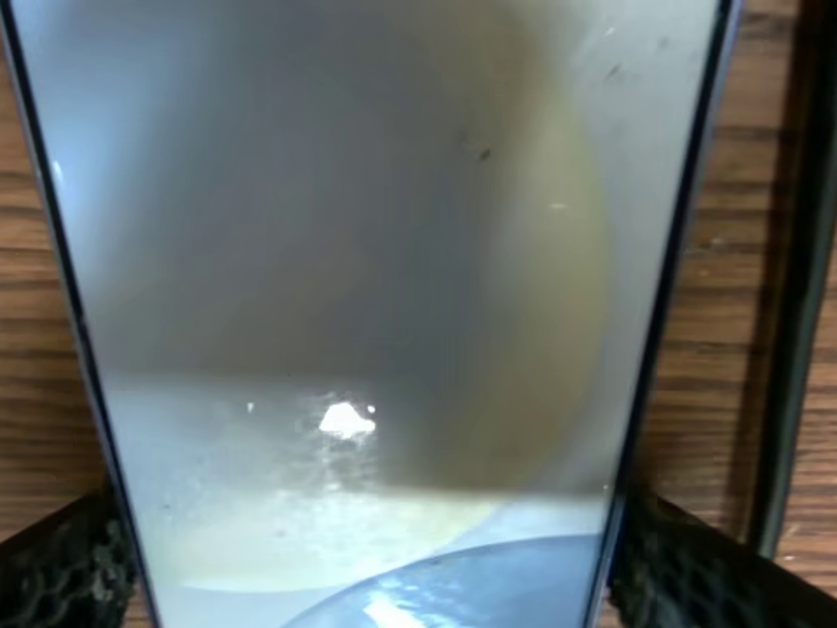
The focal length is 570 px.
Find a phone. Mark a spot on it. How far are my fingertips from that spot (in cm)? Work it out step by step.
Where the fingertips would meet: at (374, 516), depth ≈ 9.5 cm
Phone: at (368, 184), depth ≈ 6.6 cm
Ahead = object depth - fingertip depth = 6.6 - 9.5 = -2.9 cm
Right of the fingertips ≈ 0.0 cm
Down from the fingertips ≈ -4.9 cm
Distance = √(ahead² + right² + down²) = √((-2.9)² + 0.0² + (-4.9)²) = 5.7 cm
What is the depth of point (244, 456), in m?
0.081
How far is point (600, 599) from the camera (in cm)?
9.5
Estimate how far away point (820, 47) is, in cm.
6.4
